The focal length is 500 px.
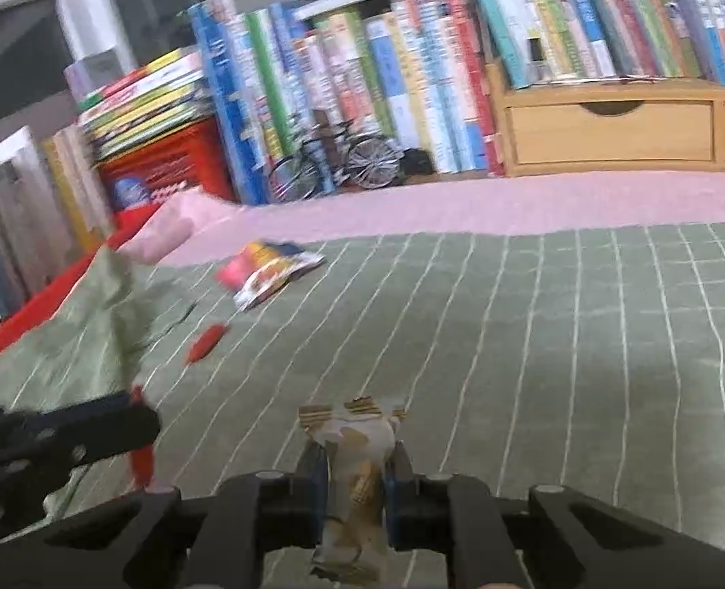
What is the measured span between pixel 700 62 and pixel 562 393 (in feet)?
1.526

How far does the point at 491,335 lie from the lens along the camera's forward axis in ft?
1.015

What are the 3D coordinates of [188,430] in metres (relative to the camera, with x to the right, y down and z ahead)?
(-0.112, 0.086, 0.305)

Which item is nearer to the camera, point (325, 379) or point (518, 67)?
point (325, 379)

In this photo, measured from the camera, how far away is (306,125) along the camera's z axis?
63.0 centimetres

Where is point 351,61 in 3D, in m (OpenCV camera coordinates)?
(-0.013, -0.286, 0.579)

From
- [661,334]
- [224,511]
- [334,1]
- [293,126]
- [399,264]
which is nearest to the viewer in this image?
[224,511]

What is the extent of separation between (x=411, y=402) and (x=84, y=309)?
0.404m

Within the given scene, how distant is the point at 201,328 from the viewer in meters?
0.416

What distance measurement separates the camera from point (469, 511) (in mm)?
79

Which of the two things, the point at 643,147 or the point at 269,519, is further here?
the point at 643,147

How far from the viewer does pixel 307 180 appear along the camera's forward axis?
2.146 feet

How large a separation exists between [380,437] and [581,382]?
0.174 meters

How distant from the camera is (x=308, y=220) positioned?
0.581 metres

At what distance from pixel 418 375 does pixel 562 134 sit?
363mm

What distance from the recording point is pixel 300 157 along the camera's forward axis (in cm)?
64.5

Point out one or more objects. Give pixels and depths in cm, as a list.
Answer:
- small red scrap (204,344): 38.0 cm
- crumpled brown-and-white wrapper (356,475): 11.4 cm

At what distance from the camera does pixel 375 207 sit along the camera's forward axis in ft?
1.838
